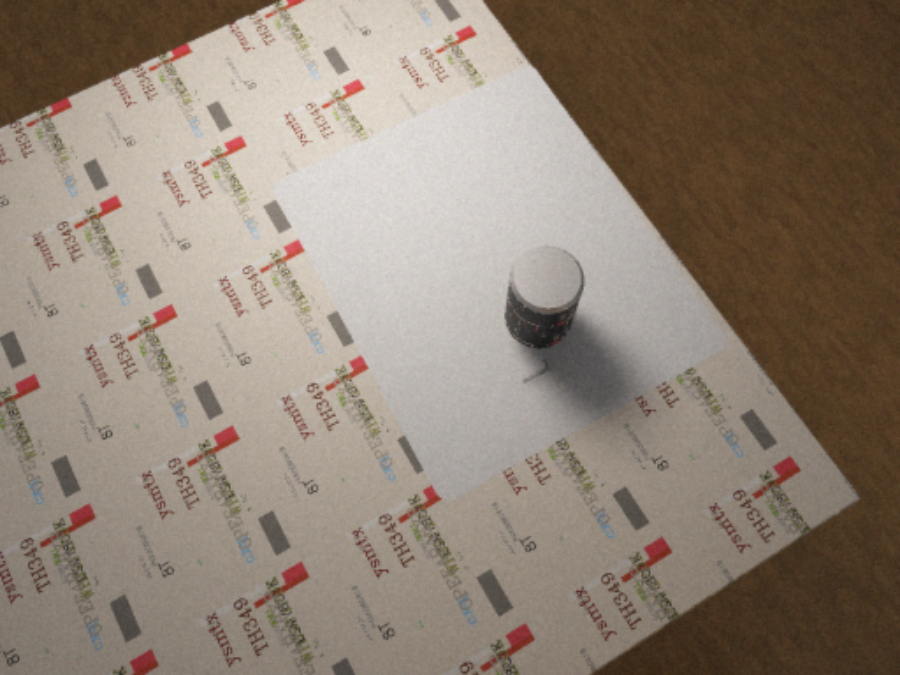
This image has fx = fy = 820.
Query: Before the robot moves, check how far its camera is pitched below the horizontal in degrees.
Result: around 69 deg
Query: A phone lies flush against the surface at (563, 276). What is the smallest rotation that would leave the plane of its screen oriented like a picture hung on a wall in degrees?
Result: around 90 deg
